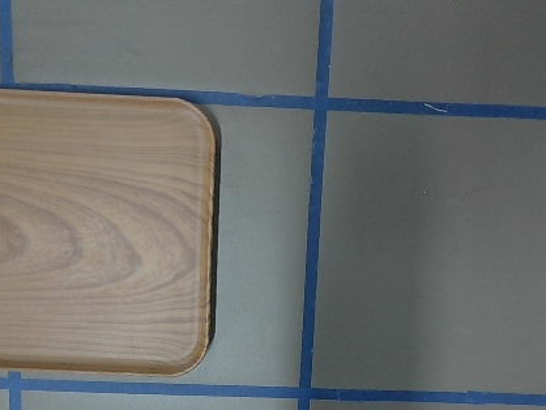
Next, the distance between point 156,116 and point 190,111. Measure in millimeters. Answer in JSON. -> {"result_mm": 27}
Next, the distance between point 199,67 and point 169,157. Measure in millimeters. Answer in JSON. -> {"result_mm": 74}
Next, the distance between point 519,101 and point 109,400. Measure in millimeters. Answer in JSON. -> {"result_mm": 417}
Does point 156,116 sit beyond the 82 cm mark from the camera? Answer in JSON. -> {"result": false}
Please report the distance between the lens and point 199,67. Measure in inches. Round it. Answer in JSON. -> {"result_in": 19}
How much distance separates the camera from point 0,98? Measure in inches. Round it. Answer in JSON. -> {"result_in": 19}
